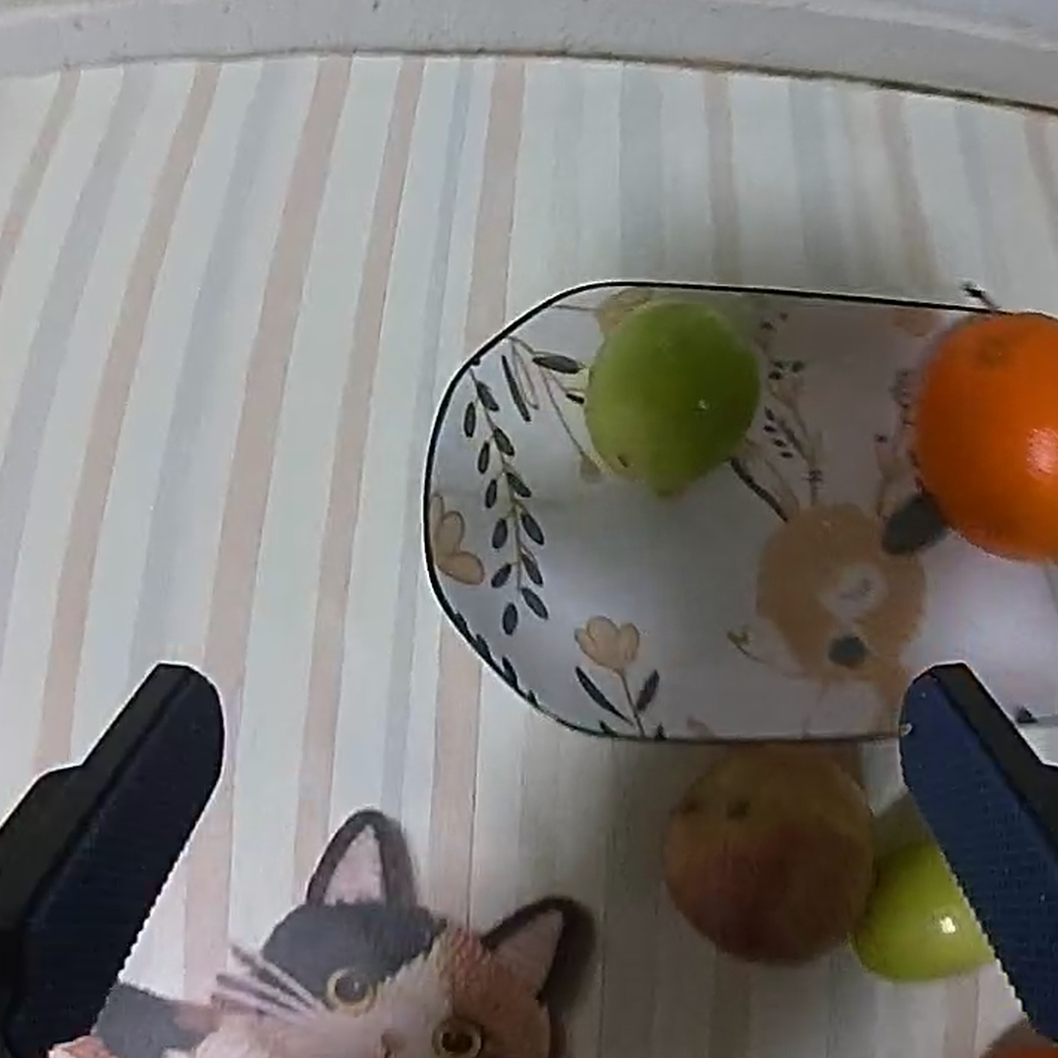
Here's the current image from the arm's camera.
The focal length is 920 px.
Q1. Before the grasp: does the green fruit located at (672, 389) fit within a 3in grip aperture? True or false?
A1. true

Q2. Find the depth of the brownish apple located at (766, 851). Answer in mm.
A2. Roughly 218mm.

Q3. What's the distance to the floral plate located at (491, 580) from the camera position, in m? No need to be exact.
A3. I'd estimate 0.29m.

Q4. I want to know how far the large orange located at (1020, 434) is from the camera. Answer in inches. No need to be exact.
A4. It's about 10in away.

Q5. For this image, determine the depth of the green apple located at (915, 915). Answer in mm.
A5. Looks like 223mm.

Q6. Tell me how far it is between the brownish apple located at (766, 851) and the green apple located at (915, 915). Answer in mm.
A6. That's roughly 58mm.

